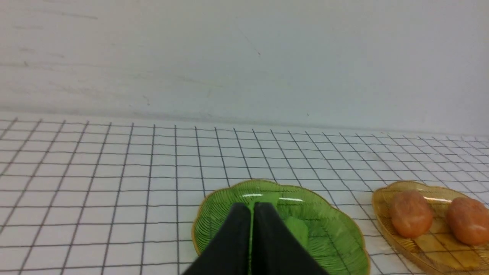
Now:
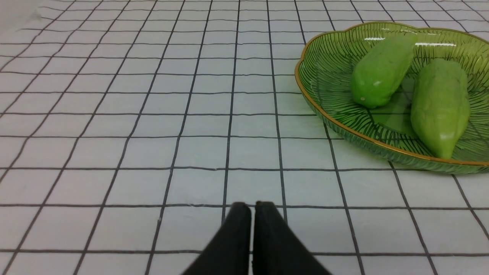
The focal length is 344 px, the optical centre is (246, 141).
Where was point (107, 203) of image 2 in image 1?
out of view
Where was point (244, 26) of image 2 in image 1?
[156, 172]
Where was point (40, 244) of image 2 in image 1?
out of view
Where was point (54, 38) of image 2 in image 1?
out of view
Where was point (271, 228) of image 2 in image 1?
on the gripper
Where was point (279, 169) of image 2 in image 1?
out of view
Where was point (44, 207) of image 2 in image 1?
out of view
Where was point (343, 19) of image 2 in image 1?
[235, 164]
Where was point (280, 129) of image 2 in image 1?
out of view
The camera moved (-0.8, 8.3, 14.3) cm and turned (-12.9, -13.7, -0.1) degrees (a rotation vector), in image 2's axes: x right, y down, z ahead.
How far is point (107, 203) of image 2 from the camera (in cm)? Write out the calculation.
Match in image 1: out of view, so can't triangulate
Depth by eye ≈ 27.3 cm
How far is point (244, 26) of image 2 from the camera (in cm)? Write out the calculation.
Match in image 1: (156, 172)
Lens distortion: small
With the camera's turn undone = (156, 172) rotated by (12.9, 13.7, 0.1) degrees = (240, 94)
Parallax in y = 94 − 26 = 68 px
Pixels from centre = 94 − 141 = -47 px
Depth = (focal length × move down − pixels from centre × move ahead) / parallax = (344 × 8.3 − (-47) × 14.3) / 68 = (2855.2 − (-672.1)) / 68 = 3527.3 / 68 = 51.9 cm
